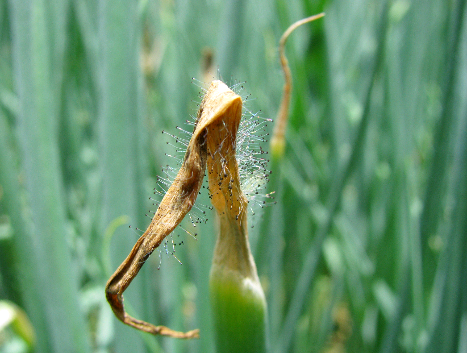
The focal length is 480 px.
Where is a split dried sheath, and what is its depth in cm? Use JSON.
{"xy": [178, 198], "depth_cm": 7.1}
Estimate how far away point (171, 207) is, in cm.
7.0
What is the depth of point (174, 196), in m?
0.071
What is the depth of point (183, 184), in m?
0.070
